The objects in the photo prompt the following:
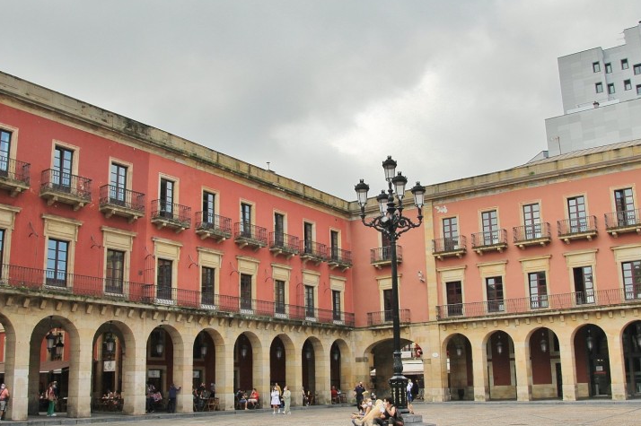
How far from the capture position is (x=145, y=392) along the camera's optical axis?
26908 mm

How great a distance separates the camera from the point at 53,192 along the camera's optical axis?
2413cm

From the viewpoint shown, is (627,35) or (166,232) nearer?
(166,232)

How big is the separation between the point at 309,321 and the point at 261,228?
18.0ft

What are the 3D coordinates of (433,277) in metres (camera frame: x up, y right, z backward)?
(-3.45, 5.99, -37.05)

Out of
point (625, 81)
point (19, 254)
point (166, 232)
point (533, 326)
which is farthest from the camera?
point (625, 81)

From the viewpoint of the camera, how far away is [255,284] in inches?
1288

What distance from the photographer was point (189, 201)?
99.0 feet

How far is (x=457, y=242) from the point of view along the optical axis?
3676cm

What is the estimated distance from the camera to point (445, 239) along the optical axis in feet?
122

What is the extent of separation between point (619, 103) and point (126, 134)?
122 ft

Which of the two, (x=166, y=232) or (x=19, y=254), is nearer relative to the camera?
(x=19, y=254)

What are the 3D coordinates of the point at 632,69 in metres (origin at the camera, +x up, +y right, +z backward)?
(12.16, 26.45, -60.03)

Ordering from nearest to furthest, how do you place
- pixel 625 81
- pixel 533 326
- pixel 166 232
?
1. pixel 166 232
2. pixel 533 326
3. pixel 625 81

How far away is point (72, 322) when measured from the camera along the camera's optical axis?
2408cm

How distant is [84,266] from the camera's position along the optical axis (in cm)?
2525

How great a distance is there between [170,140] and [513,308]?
18591 millimetres

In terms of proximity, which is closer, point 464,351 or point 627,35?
point 464,351

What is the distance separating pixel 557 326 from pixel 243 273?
1508cm

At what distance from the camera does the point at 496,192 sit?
36.4 m

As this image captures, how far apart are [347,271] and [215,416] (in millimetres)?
15288

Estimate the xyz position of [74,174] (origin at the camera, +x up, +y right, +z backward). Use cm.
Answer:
(143, -917, -2570)

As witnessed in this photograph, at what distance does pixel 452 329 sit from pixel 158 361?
14.9 meters
